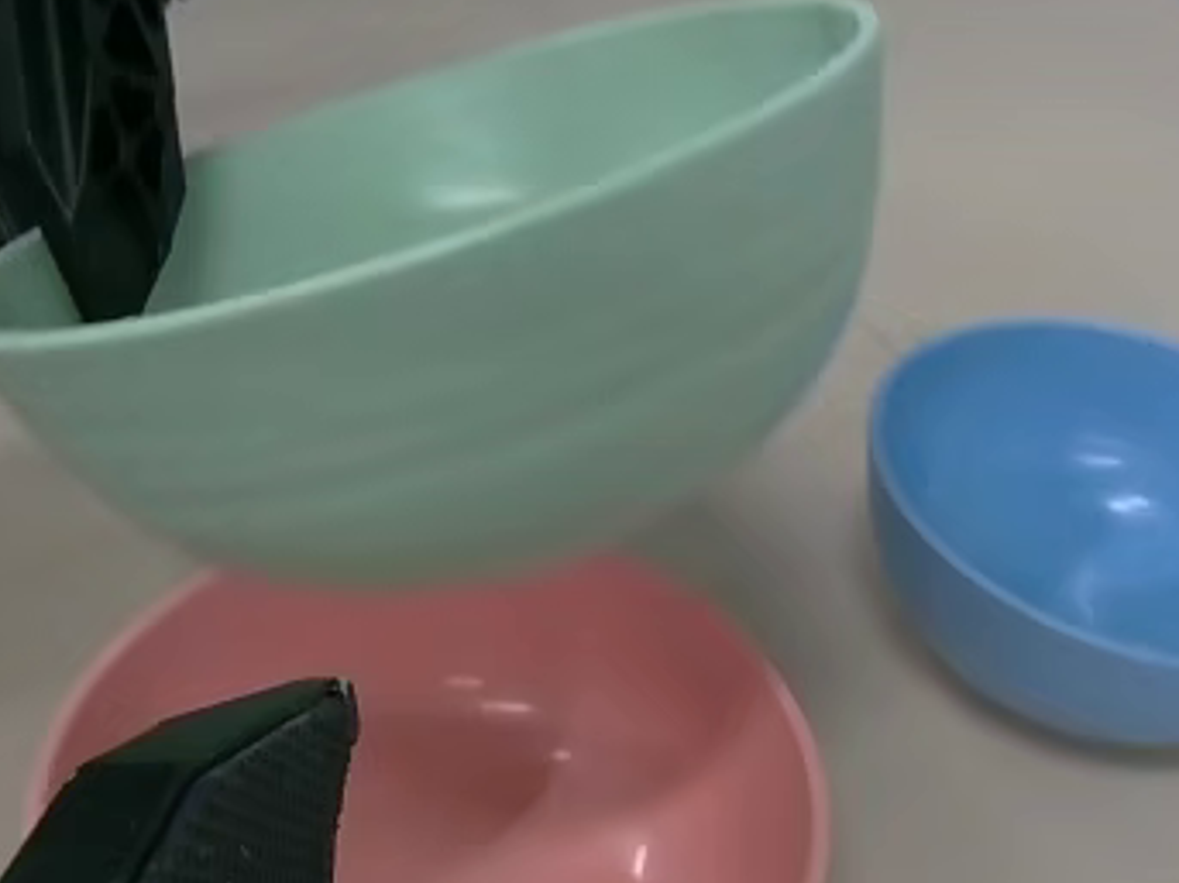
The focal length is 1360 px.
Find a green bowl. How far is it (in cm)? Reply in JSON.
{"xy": [489, 304], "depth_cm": 14.7}
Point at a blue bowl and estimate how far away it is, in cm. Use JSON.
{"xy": [1125, 534], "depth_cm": 37.0}
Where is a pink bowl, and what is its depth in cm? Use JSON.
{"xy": [582, 864], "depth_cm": 27.3}
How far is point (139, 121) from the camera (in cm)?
21.5
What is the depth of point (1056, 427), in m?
0.365
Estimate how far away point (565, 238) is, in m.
0.146
